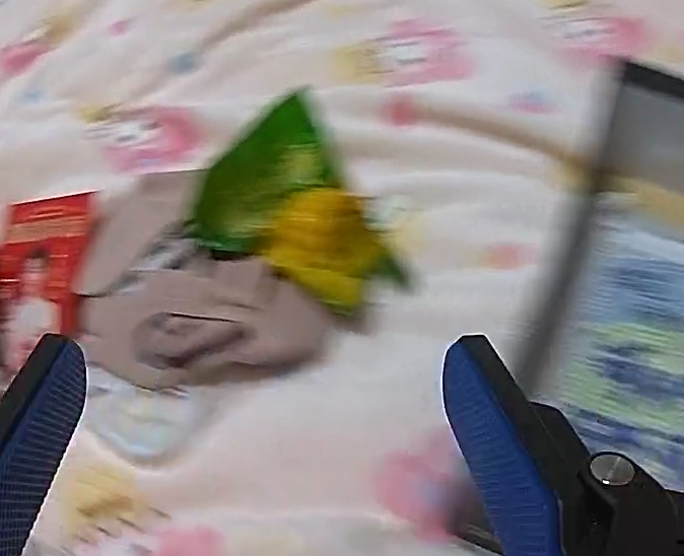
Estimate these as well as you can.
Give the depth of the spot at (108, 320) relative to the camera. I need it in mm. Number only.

313

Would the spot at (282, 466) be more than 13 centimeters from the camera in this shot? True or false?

True.

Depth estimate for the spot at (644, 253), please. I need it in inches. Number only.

11.6

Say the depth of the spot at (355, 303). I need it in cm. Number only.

32.5

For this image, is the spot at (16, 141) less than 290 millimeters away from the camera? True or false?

False.

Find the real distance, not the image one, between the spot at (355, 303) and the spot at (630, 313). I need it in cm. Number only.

14.0

